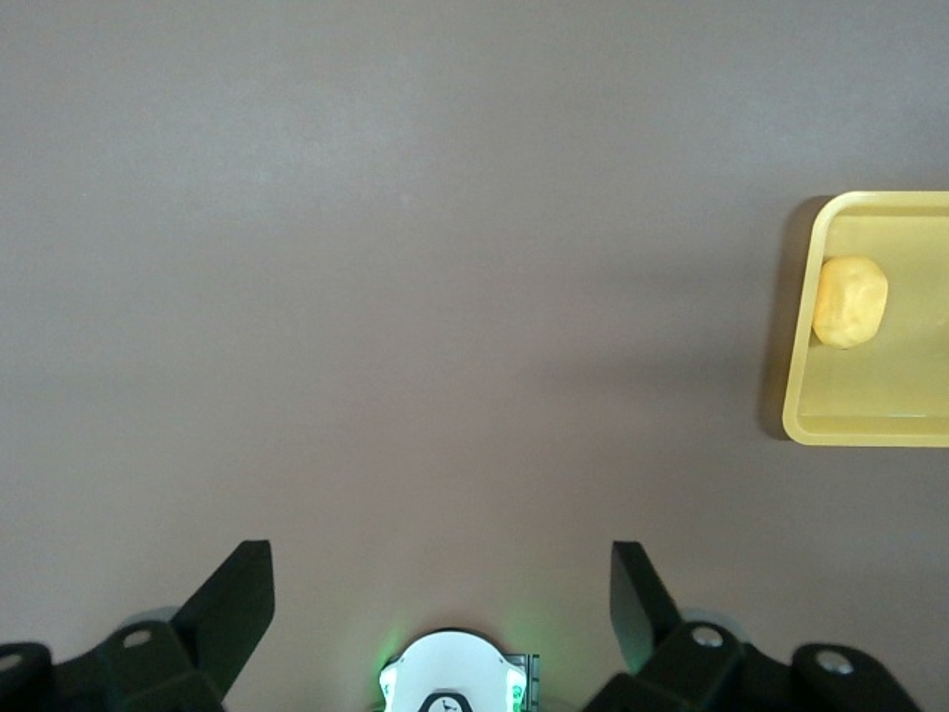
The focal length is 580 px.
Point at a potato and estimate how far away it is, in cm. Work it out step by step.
Location: (851, 288)
Opposite edges: (842, 347), (859, 255)
Apparent span = sqrt((859 - 842)^2 + (347 - 255)^2) = 94 px
True span: about 8.8 cm
Distance = focal length * true span / apparent span = 580 * 8.8 / 94 = 54.3 cm
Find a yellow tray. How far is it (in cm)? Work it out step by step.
Location: (878, 392)
Opposite edges: (865, 192), (865, 444)
Apparent span = 444 - 192 = 252 px
True span: about 26.0 cm
Distance = focal length * true span / apparent span = 580 * 26.0 / 252 = 59.8 cm
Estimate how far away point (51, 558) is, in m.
0.708
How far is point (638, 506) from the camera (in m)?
0.652
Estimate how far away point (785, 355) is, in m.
0.599
